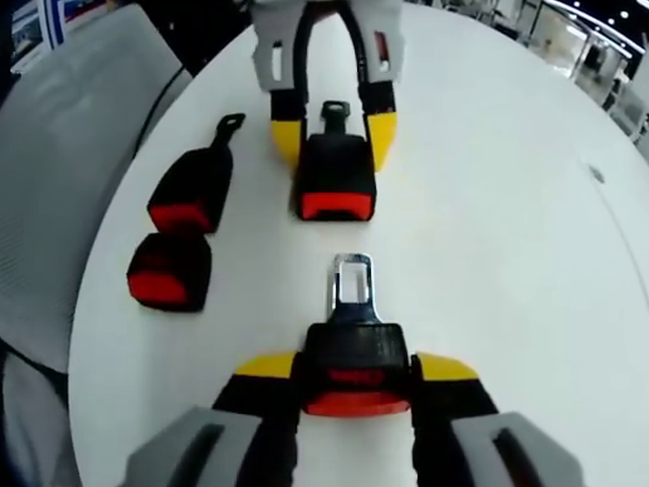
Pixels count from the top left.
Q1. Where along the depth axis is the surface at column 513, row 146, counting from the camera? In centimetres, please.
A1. 23.5 centimetres, roughly.

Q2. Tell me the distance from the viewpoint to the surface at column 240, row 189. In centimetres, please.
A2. Its depth is about 19.7 centimetres.

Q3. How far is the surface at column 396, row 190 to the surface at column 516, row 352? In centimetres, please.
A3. About 14.5 centimetres.

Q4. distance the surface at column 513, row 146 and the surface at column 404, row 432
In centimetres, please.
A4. Somewhere around 30.2 centimetres.

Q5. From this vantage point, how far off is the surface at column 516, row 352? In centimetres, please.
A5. 12.6 centimetres or so.

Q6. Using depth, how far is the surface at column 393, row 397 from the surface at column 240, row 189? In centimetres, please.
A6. The distance is about 17.3 centimetres.

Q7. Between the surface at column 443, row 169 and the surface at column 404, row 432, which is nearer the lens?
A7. It looks like the surface at column 404, row 432 is nearer.

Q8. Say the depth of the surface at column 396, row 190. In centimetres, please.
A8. The depth is 19.4 centimetres.

